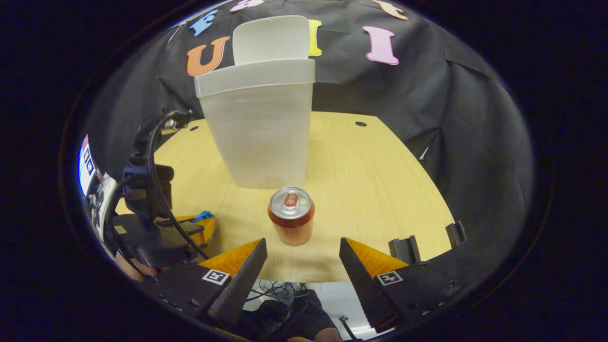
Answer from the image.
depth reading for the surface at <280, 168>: 29.7 cm
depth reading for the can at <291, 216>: 17.6 cm
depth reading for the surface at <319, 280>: 19.2 cm
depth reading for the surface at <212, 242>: 23.1 cm
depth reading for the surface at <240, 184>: 32.7 cm
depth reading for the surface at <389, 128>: 71.0 cm
